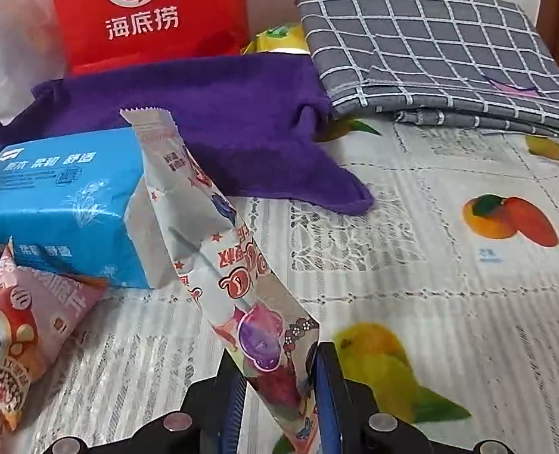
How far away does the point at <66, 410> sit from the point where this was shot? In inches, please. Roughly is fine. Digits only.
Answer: 5
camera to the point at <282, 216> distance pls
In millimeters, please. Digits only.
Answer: 233
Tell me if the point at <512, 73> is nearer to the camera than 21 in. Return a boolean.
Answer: true
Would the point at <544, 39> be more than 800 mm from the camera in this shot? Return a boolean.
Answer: false
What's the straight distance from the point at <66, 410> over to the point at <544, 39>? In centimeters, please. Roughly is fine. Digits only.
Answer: 70
